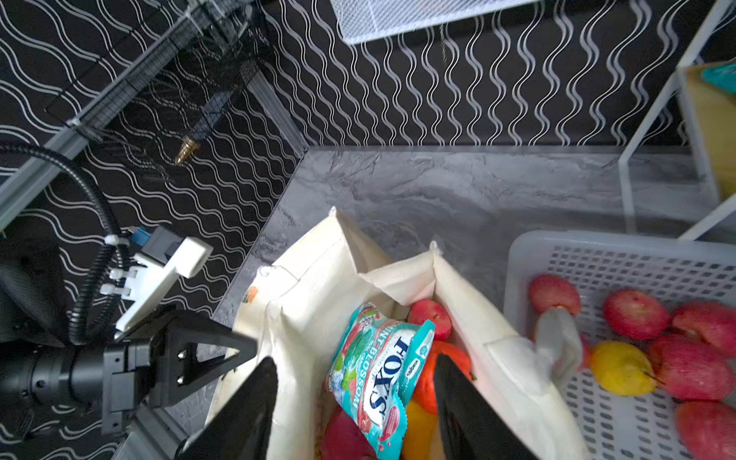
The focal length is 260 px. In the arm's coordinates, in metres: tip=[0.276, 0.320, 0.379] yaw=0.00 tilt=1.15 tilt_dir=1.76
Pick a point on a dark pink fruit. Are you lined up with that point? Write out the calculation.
Dark pink fruit: at (342, 437)
Going straight down, the gripper lands at: (449, 413)
Gap right in the image ≈ -0.111 m
Gap up in the image ≈ -0.024 m
Image right, in the arm's axes = (cos(yaw), sin(yaw)) = (cos(0.00), sin(0.00)) = (1.000, 0.000)
Image up, in the arm's axes = (-sin(yaw), cos(yaw)) = (0.000, 1.000)
Move = gap right · image right + gap up · image up = -0.111 · (1.000, 0.000) + (-0.024) · (0.000, 1.000) = (-0.111, -0.024) m
New position = tip + move = (0.276, 0.320) + (-0.111, -0.024) = (0.165, 0.296) m
Distance to move = √((-0.111)² + (-0.024)²) = 0.114 m
Lined up (within 0.02 m)? 0.114 ≥ 0.02, so no
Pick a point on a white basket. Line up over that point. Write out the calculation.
White basket: at (577, 242)
Going straight down, the gripper lands at: (449, 413)
Gap right in the image ≈ 0.201 m
Gap up in the image ≈ 0.157 m
Image right, in the arm's axes = (cos(yaw), sin(yaw)) = (cos(0.00), sin(0.00)) = (1.000, 0.000)
Image up, in the arm's axes = (-sin(yaw), cos(yaw)) = (0.000, 1.000)
Move = gap right · image right + gap up · image up = 0.201 · (1.000, 0.000) + 0.157 · (0.000, 1.000) = (0.201, 0.157) m
New position = tip + move = (0.276, 0.320) + (0.201, 0.157) = (0.477, 0.477) m
Distance to move = √(0.201² + 0.157²) = 0.255 m
Lined up before moving (within 0.02 m)? 0.255 ≥ 0.02, so no
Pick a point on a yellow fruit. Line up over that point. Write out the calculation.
Yellow fruit: at (621, 368)
Going straight down, the gripper lands at: (449, 413)
Gap right in the image ≈ 0.196 m
Gap up in the image ≈ 0.031 m
Image right, in the arm's axes = (cos(yaw), sin(yaw)) = (cos(0.00), sin(0.00)) = (1.000, 0.000)
Image up, in the arm's axes = (-sin(yaw), cos(yaw)) = (0.000, 1.000)
Move = gap right · image right + gap up · image up = 0.196 · (1.000, 0.000) + 0.031 · (0.000, 1.000) = (0.196, 0.031) m
New position = tip + move = (0.276, 0.320) + (0.196, 0.031) = (0.472, 0.351) m
Distance to move = √(0.196² + 0.031²) = 0.198 m
Lined up before moving (within 0.02 m)? 0.198 ≥ 0.02, so no
